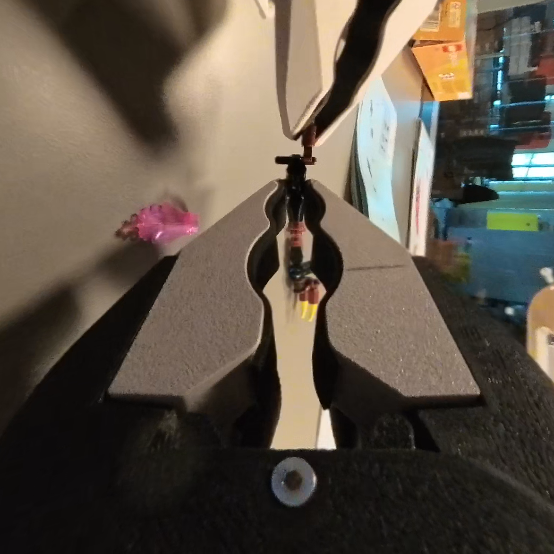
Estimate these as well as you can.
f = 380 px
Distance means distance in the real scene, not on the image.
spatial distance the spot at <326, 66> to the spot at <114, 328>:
96 millimeters
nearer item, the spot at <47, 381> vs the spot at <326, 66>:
The spot at <47, 381>
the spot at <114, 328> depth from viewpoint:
81 millimeters
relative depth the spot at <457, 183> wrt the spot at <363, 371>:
4511 millimeters
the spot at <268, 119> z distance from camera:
175 millimeters
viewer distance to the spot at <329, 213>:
109 millimeters
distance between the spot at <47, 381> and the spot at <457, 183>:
5237 millimeters
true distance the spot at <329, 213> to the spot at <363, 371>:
53 millimeters
